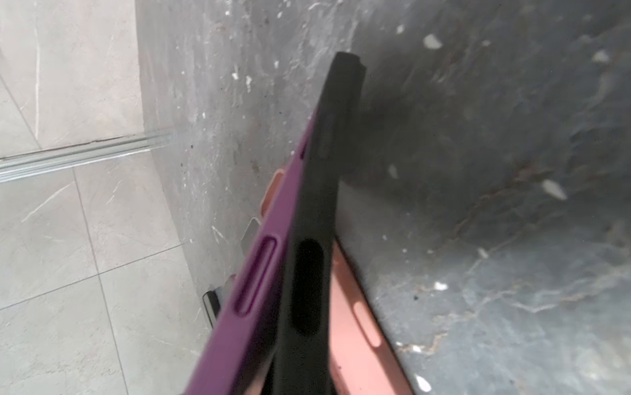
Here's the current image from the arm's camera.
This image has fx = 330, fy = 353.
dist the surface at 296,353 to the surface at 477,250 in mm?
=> 85 mm
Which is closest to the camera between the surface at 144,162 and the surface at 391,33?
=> the surface at 391,33
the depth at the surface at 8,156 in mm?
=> 722 mm
